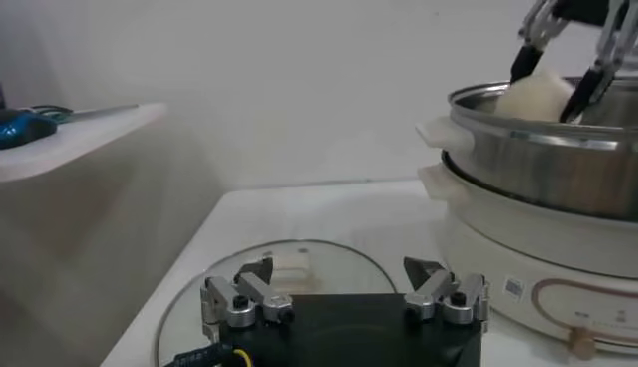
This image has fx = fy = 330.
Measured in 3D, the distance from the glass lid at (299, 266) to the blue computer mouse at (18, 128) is 348 millimetres.
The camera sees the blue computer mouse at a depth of 360 millimetres.
